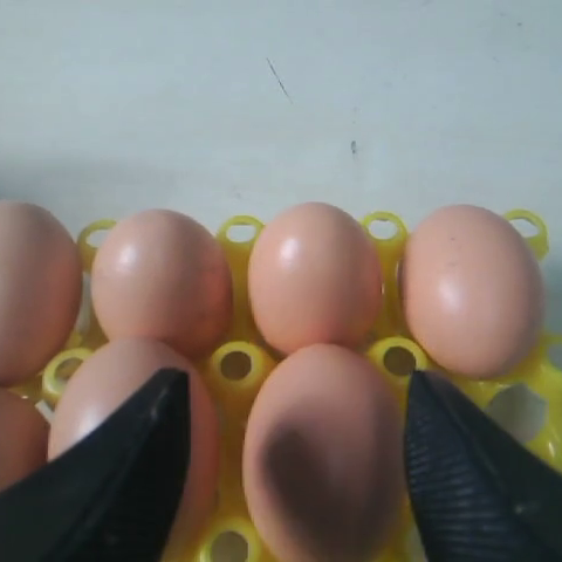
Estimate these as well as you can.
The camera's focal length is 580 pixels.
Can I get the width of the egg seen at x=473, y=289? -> Approximately 3.9 centimeters.
